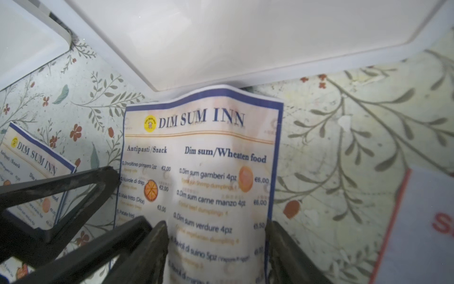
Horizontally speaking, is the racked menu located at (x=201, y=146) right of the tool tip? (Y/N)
N.

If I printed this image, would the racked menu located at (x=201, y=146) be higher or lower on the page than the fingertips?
Higher.

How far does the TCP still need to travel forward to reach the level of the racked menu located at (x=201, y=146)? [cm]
About 2.1 cm.

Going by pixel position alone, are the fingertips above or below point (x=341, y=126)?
Below.

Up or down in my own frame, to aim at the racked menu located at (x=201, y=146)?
Up.

